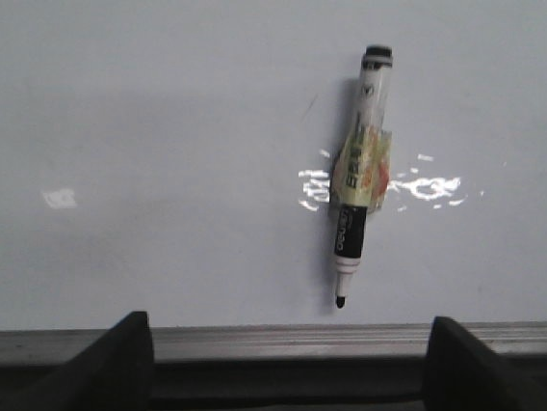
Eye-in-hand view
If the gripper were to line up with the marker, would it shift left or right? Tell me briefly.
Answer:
Hmm, right.
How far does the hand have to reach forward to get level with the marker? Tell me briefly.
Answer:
Close to 125mm.
